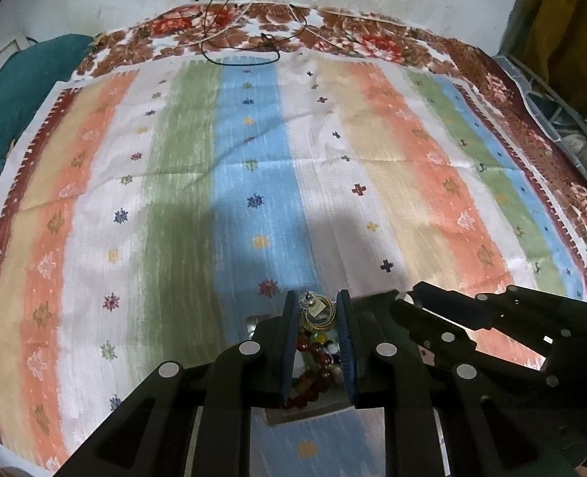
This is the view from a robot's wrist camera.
How far from the camera would you say the metal tray near column 308, row 415 is? Answer: about 8.3 in
What is the true 3D distance from the striped cloth near column 269, row 158 to the metal tray near column 308, row 415? Answer: about 12.9 in
How far off is the striped cloth near column 269, row 158 from whoever took this picture? Answer: about 14.5 in
Please identify which of point column 503, row 83 and point column 293, row 251 is nearest the camera. Answer: point column 293, row 251
From this vantage point, how far off is point column 353, row 200? Answer: about 13.6 in
Depth reading at point column 257, row 246? Answer: about 11.9 in
